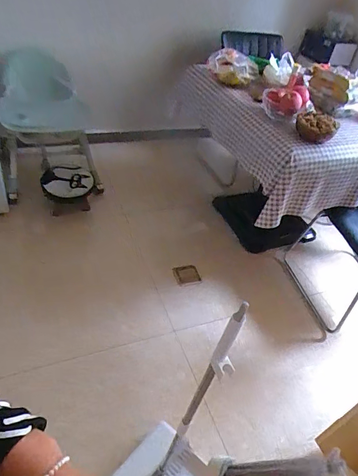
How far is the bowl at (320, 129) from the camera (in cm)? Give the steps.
Opposite edges: (295, 126), (339, 126)
Actual size ~ 16.8 cm
Size in pixels = 339 - 295 = 44 px
Focal length ~ 370 px
Depth = focal length * actual size / size in pixels = 370 * 16.8 / 44 = 141.3 cm
